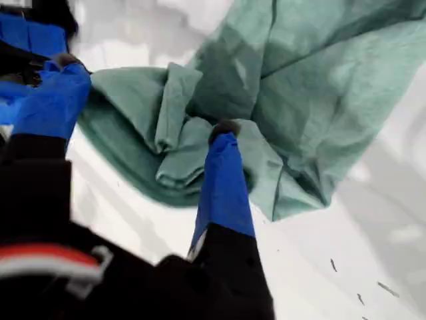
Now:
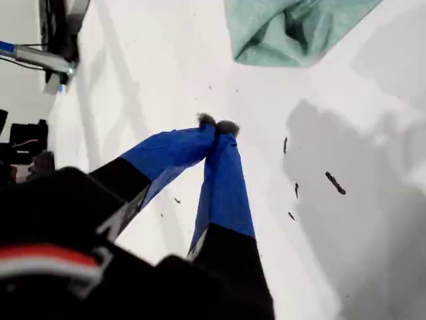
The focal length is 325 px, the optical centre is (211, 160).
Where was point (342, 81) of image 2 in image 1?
[368, 221]
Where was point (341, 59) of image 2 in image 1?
[361, 207]
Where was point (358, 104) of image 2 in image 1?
[386, 234]
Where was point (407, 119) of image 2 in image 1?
[423, 239]
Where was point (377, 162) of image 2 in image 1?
[415, 269]
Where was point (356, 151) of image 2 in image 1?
[398, 264]
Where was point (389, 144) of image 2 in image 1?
[418, 256]
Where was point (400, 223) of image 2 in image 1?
out of view
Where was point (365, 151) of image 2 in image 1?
[404, 263]
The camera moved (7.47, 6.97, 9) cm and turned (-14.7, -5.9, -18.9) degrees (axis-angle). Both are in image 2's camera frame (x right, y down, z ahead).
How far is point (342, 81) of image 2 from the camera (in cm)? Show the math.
Same point in image 1: (368, 221)
Lens distortion: small
With the camera's turn undone = (368, 221) rotated by (14.7, 5.9, 18.9) degrees = (389, 193)
Shift in y = 193 - 81 = 112 px
Pixels from centre = 193 - 160 = 33 px
Depth = (focal length * move down - pixels from centre * move ahead) / shift = (325 * 6.97 - 33 * 9) / 112 = (2265.25 - 297) / 112 = 1968.25 / 112 = 17.6 cm
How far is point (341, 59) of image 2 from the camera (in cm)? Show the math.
Same point in image 1: (361, 207)
Lens distortion: small
With the camera's turn undone = (361, 207) rotated by (14.7, 5.9, 18.9) degrees = (388, 178)
Shift in y = 178 - 59 = 119 px
Pixels from centre = 178 - 160 = 18 px
Depth = (focal length * move down - pixels from centre * move ahead) / shift = (325 * 6.97 - 18 * 9) / 119 = (2265.25 - 162) / 119 = 2103.25 / 119 = 17.7 cm
